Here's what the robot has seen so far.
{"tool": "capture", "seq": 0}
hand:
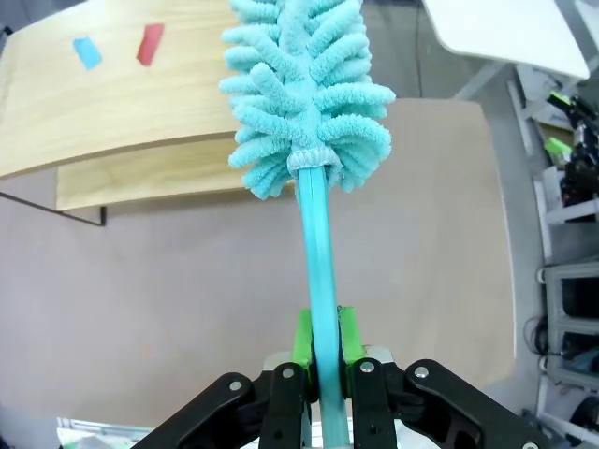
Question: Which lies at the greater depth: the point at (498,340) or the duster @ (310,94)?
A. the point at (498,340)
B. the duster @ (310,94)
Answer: A

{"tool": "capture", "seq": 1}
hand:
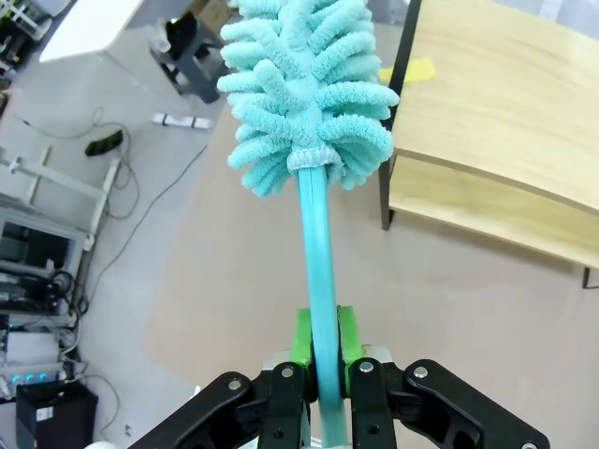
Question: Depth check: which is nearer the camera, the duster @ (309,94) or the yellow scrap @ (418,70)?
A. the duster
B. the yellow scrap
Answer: A

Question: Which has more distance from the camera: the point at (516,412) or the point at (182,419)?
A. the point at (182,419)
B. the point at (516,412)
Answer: B

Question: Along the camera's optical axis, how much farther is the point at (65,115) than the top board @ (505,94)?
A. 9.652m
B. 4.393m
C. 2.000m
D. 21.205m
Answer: C

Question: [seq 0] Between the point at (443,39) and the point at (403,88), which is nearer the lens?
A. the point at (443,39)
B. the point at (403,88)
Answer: A

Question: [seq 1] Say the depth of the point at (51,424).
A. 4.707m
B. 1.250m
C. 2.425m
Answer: B

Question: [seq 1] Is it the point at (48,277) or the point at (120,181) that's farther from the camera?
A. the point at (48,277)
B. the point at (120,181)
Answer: B

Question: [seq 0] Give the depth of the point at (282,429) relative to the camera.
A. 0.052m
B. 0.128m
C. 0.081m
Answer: C

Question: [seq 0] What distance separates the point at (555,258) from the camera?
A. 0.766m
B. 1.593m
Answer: B

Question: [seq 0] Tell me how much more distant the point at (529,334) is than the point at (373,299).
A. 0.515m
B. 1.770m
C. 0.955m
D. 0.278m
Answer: C

